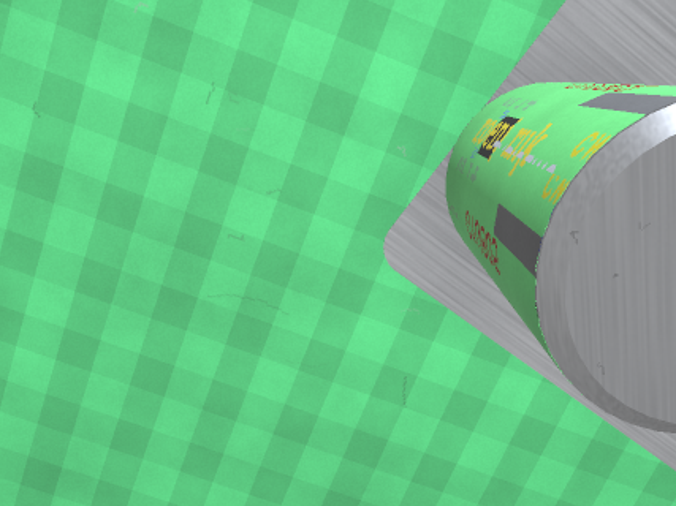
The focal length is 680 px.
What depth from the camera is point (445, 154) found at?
23.9 cm

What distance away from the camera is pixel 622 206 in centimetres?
12.0

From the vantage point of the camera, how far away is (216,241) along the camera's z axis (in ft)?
0.81

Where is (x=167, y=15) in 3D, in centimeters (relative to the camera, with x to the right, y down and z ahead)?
(-5.6, -7.8, 22.8)

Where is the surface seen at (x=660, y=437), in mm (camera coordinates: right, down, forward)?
(126, 72, 266)

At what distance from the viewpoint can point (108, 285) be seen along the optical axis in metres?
0.25

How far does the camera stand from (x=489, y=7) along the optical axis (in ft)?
0.75

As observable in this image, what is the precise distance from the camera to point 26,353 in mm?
258

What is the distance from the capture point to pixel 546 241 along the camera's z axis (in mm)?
125

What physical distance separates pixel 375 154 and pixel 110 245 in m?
0.10

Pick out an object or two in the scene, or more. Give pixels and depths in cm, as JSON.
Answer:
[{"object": "can", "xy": [660, 242], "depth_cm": 12.1}]

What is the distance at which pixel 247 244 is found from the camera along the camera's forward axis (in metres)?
0.25
